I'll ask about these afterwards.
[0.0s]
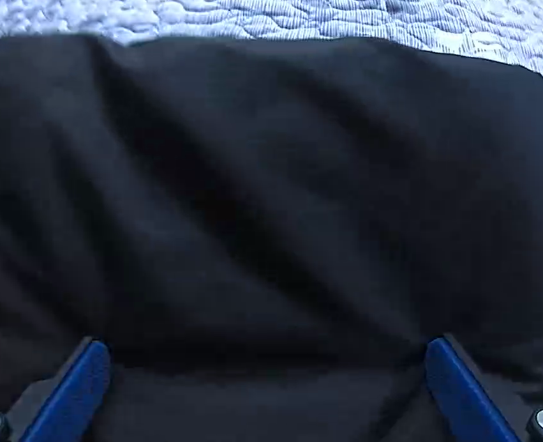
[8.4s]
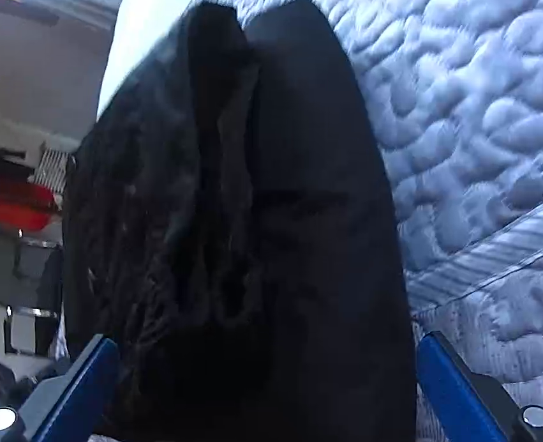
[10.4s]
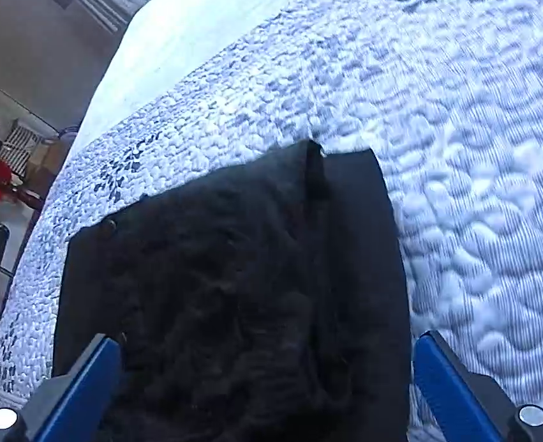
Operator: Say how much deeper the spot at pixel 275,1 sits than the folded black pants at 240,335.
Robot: ~46.1 cm
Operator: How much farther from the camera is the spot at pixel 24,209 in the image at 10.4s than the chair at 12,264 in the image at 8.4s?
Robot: 41.3 cm
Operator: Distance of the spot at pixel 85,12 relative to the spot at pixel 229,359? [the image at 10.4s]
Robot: ~248.2 cm
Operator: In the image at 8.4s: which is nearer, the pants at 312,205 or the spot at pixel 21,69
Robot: The pants at 312,205
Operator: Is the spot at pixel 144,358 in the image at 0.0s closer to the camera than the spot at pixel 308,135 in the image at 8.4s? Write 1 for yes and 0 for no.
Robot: 1
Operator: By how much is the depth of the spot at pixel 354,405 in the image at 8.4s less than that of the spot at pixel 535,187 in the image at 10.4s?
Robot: 7.2 cm
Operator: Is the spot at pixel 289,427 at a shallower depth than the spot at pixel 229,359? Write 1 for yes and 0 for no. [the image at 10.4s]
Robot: 1
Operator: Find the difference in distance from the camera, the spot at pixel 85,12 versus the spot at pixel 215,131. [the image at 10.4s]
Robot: ~144.6 cm
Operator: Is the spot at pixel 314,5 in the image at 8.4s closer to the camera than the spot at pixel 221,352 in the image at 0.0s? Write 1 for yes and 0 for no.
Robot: 0
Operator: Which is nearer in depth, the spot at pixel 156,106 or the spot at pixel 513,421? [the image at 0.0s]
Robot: The spot at pixel 513,421
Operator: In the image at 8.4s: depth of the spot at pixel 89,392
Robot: ~9.1 cm
